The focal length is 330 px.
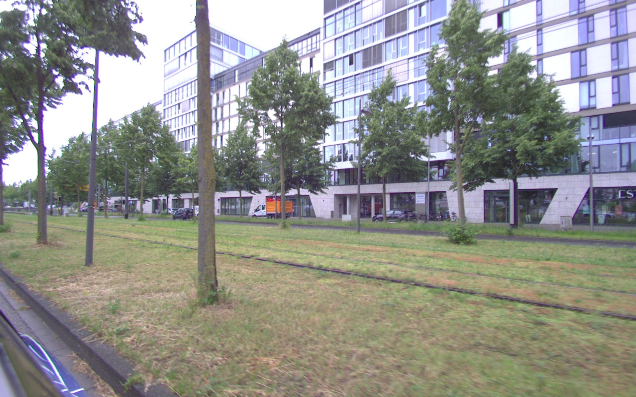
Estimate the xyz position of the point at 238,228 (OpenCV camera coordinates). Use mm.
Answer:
(-4769, 1764, 19914)

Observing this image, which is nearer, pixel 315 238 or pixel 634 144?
pixel 315 238

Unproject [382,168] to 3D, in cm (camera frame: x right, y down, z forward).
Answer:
(487, -219, 2500)

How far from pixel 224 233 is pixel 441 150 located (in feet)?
90.8

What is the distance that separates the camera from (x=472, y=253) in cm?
896

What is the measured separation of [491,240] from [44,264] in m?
13.7

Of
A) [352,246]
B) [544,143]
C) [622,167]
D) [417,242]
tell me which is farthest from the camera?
[622,167]

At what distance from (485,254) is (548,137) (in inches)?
673

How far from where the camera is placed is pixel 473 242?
12408 millimetres

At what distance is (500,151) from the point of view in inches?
917

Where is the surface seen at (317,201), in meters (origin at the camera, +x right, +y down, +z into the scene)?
(-0.03, 0.45, 50.11)

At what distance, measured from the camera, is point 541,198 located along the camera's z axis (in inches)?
1271

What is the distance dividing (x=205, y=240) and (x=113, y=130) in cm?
2582

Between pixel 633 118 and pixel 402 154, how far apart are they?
20507mm

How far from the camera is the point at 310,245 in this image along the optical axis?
10.8 meters

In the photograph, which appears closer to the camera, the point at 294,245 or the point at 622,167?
the point at 294,245

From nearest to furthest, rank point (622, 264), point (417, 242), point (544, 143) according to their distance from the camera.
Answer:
1. point (622, 264)
2. point (417, 242)
3. point (544, 143)

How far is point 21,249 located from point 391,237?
1257 cm

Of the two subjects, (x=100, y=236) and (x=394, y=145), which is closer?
(x=100, y=236)

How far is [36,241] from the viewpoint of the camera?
39.5ft

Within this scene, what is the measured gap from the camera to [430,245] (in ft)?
38.8

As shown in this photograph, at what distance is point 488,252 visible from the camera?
961cm

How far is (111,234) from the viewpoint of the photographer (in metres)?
15.6
